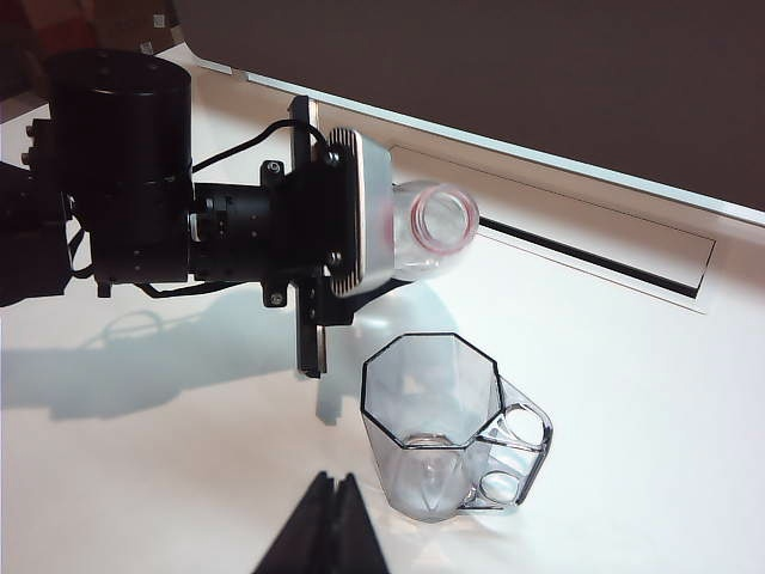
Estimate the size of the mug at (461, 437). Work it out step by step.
Actual span ≈ 11.8 cm
Opposite edges: (433, 334), (480, 508)
Span in the image = √((480 − 433)² + (508 − 334)²) = 180 px
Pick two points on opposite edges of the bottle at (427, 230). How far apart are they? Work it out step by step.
Actual span ≈ 3.9 cm
Opposite edges: (395, 230), (475, 230)
Span in the image = 475 − 395 = 80 px
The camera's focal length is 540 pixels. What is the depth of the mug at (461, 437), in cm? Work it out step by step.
Distance = focal length × actual span / span in the image = 540 × 11.8 / 180 = 35.4 cm
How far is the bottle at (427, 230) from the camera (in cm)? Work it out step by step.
Distance = focal length × actual span / span in the image = 540 × 3.9 / 80 = 26.3 cm
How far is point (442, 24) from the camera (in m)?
0.592
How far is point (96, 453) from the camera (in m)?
0.389
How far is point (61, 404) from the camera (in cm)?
42.1
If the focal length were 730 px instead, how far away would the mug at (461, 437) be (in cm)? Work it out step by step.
Distance = focal length × actual span / span in the image = 730 × 11.8 / 180 = 47.9 cm
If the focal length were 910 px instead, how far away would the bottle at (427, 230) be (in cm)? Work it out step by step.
Distance = focal length × actual span / span in the image = 910 × 3.9 / 80 = 44.4 cm
